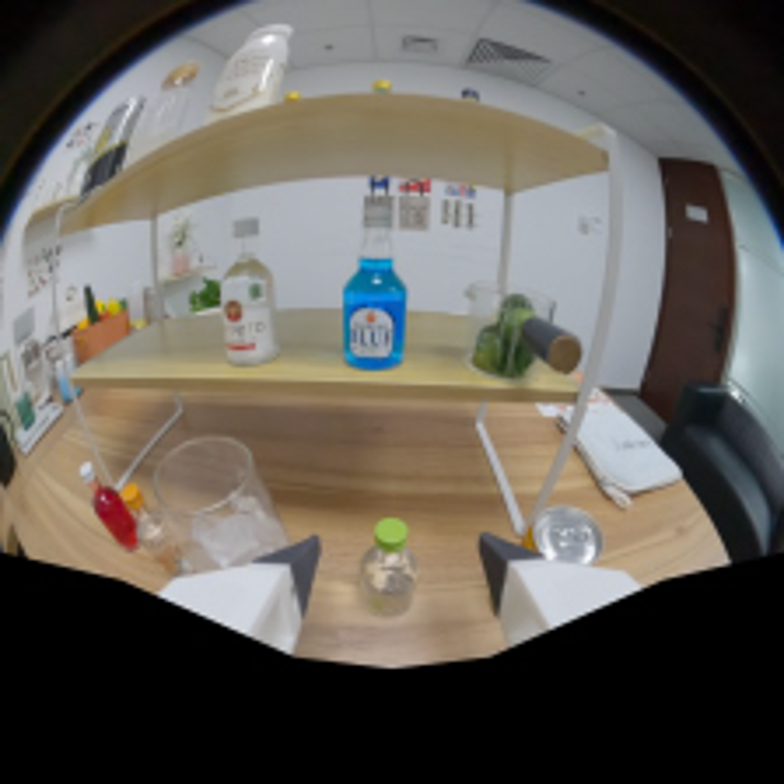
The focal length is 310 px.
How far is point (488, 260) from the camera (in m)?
1.799
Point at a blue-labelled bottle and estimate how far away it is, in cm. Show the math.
Pixel: (372, 299)
Endpoints: (348, 285), (404, 285)
Size in the image = 404 − 348 = 56 px
True size ≈ 3.3 cm
Depth = focal length × true size / size in the image = 310 × 3.3 / 56 = 18.3 cm
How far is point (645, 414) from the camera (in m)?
1.959
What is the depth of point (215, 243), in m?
1.486
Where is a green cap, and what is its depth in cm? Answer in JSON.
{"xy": [390, 533], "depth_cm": 15.3}
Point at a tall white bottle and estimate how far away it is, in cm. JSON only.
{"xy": [250, 288], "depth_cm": 16.7}
